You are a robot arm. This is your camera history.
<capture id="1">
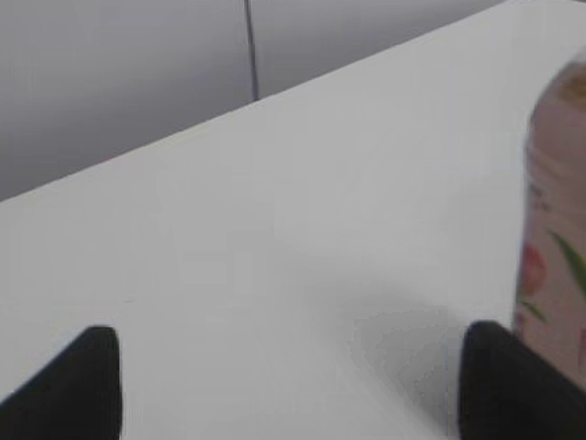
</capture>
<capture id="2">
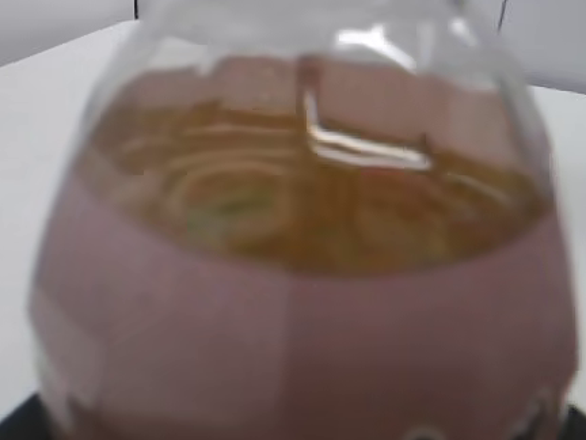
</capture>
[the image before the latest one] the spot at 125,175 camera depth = 51.0 cm
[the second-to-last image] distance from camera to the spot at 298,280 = 39.0 cm
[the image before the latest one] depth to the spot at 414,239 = 41.4 cm
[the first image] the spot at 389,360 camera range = 33.6 cm
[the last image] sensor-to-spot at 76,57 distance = 55.7 cm
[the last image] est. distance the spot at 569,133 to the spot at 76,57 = 39.9 cm
